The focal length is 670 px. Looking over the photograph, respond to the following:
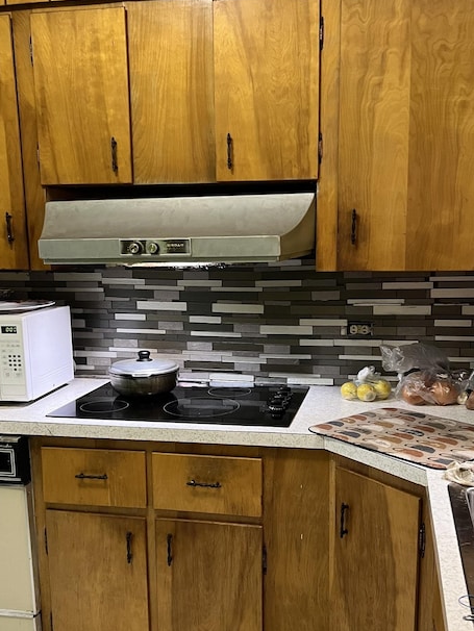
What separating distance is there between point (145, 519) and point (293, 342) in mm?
847

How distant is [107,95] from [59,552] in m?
1.51

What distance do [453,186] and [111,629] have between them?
1791mm

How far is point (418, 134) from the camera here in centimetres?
203

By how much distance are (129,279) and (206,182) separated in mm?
599

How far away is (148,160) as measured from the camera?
225cm

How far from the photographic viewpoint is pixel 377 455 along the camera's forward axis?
177cm

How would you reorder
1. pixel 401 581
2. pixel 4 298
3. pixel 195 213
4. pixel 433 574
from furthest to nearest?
pixel 4 298 → pixel 195 213 → pixel 401 581 → pixel 433 574

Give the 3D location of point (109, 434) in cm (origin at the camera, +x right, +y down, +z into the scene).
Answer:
(-39, 37, 207)

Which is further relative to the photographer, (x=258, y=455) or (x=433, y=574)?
(x=258, y=455)

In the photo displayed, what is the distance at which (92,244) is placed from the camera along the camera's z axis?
6.93 ft

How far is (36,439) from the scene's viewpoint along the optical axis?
216 cm

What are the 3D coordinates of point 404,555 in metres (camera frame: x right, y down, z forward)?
(0.45, 0.65, 1.76)

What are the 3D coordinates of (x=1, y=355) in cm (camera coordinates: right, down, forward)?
(-79, 14, 226)

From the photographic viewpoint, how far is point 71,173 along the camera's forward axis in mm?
2307

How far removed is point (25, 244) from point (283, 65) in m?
1.06

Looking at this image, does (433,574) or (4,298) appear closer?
(433,574)

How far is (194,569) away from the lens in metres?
2.08

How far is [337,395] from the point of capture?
7.74ft

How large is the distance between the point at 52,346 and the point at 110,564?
2.62ft

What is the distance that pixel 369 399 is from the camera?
2259mm

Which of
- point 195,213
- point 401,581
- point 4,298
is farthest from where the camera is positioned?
point 4,298
